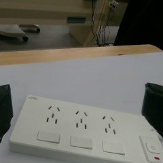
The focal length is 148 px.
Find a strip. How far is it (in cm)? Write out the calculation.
Pixel: (84, 132)
Edge pixels: (16, 122), (162, 149)
Size in the image = sqrt((162 - 16)**2 + (149 - 122)**2) = 148 px
Real size ~ 21.1 cm
Depth = focal length * real size / size in the image = 148 * 21.1 / 148 = 21.1 cm
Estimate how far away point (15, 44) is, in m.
1.654
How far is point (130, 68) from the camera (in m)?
0.421
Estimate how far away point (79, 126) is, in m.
0.217
